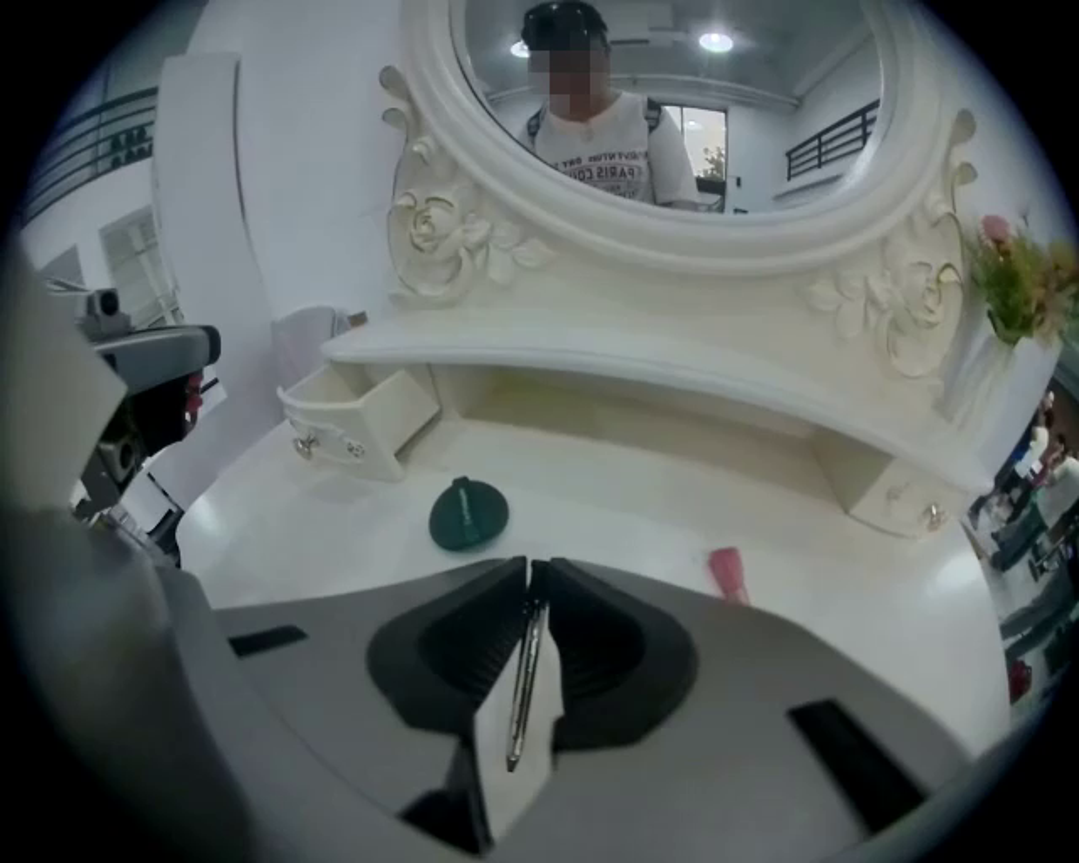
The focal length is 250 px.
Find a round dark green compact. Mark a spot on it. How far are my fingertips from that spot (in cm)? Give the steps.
Where the fingertips would meet: at (527, 553), depth: about 10.7 cm
Round dark green compact: at (469, 513), depth: about 15.7 cm
Ahead = object depth - fingertip depth = 15.7 - 10.7 = 5.0 cm
Right of the fingertips: about -4.1 cm
Down from the fingertips: about -0.2 cm
Total distance = sqrt(ahead^2 + right^2 + down^2) = sqrt(5.0^2 + (-4.1)^2 + (-0.2)^2) = 6.5 cm
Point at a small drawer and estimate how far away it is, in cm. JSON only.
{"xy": [349, 420], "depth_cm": 15.7}
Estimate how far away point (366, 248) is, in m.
0.309
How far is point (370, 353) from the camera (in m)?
0.196
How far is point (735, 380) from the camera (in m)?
0.126
